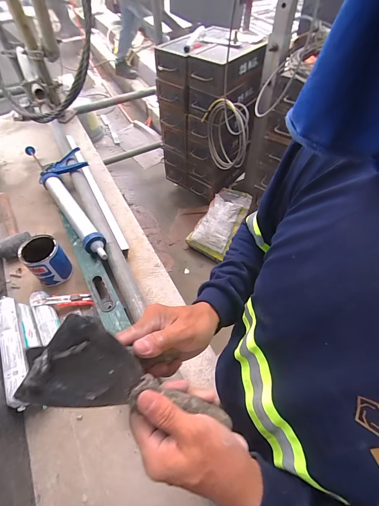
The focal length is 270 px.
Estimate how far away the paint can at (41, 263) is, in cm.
78.1
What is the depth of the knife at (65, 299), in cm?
74.2
